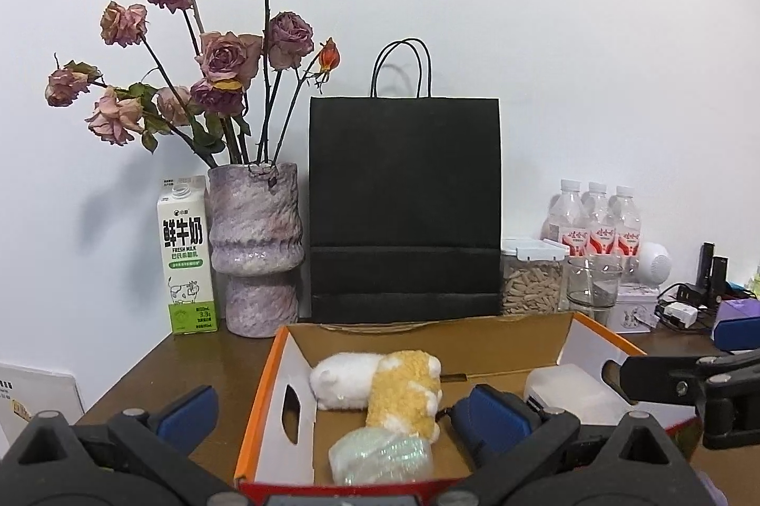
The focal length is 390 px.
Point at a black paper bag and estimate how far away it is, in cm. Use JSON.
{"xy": [405, 208], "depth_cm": 49.9}
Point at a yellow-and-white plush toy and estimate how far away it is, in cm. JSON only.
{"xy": [403, 392], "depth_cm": 29.6}
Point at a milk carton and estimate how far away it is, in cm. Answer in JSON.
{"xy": [187, 260], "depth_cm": 54.2}
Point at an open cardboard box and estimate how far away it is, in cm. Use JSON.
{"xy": [274, 392], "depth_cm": 28.0}
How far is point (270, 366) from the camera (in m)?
0.300
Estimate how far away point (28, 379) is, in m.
0.735
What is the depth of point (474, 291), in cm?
51.6
